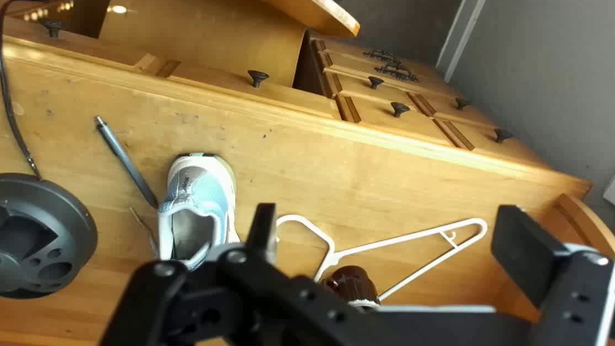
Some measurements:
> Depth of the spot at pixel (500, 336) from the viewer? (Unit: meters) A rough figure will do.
About 0.09 m.
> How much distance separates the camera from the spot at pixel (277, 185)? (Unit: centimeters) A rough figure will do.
I'd say 55 cm.
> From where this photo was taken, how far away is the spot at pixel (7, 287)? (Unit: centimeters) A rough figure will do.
49 cm or so.
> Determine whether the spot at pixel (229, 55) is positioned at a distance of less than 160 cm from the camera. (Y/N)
Y
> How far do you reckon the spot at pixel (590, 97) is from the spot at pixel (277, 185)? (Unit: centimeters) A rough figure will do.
Roughly 56 cm in a straight line.
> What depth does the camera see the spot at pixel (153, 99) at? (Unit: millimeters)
That's 481 mm.
